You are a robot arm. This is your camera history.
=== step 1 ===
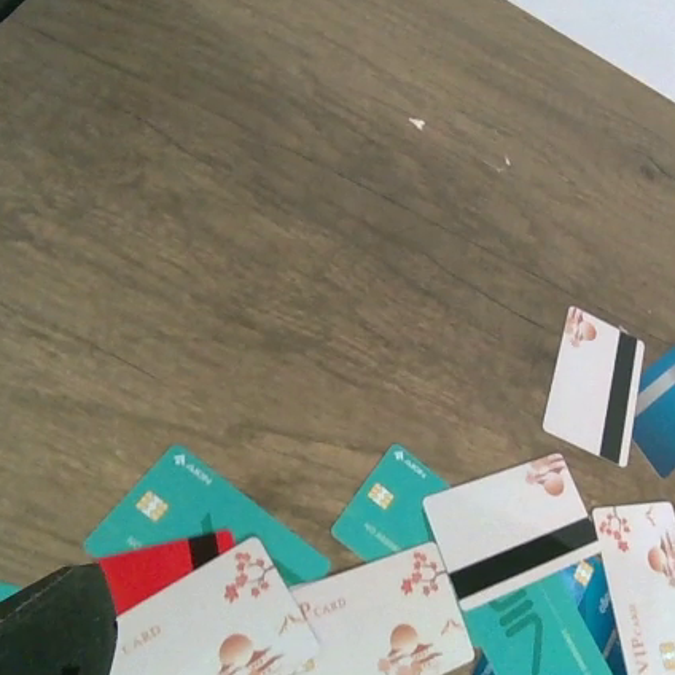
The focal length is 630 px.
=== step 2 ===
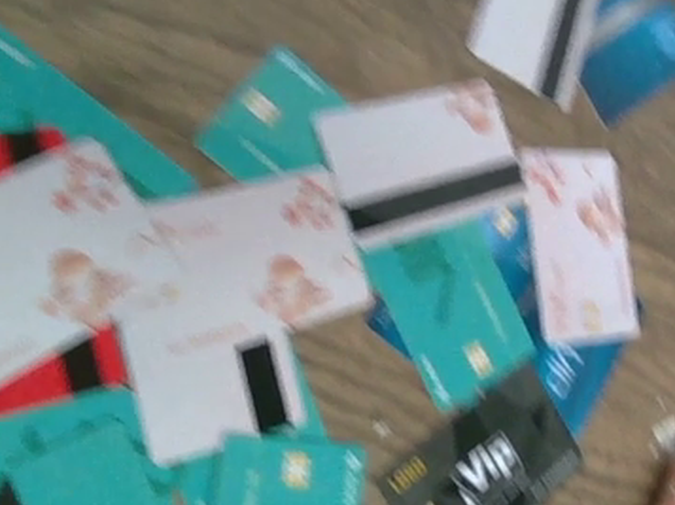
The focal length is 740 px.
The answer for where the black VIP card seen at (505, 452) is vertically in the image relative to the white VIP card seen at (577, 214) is down.
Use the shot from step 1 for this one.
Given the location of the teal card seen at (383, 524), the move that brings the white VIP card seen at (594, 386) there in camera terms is 11.9cm to the left, 6.1cm down and 7.2cm back.
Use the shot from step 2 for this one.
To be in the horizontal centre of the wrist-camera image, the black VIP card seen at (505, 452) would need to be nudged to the left.
